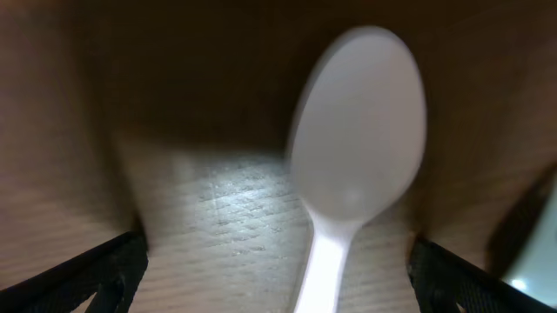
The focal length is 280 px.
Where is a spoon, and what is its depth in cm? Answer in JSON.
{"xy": [359, 139], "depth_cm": 8.0}
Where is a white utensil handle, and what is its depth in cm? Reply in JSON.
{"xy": [318, 296], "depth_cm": 10.7}
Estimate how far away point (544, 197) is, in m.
0.086
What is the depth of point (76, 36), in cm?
7.0
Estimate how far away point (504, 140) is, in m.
0.079
